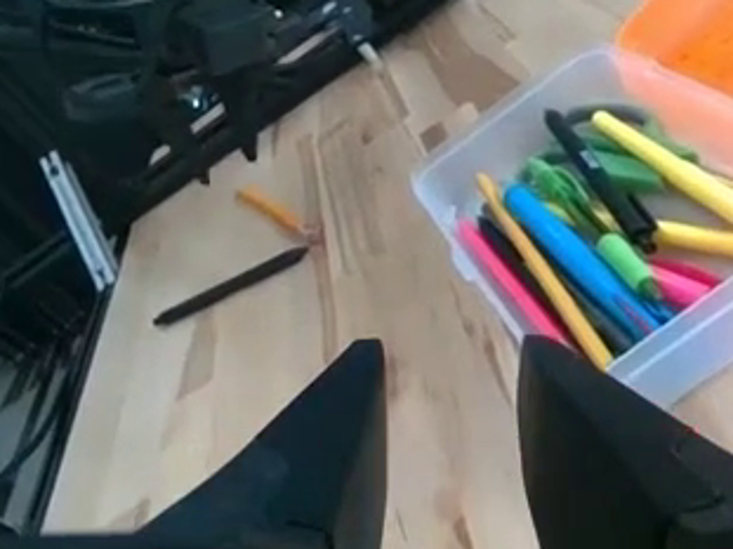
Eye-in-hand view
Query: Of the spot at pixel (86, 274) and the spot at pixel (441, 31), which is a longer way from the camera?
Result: spot at pixel (86, 274)
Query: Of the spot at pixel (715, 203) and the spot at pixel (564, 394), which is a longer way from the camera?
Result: spot at pixel (715, 203)
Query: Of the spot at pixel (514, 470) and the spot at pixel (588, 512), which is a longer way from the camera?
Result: spot at pixel (514, 470)
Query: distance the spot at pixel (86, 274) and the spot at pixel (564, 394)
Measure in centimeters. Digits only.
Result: 83.8
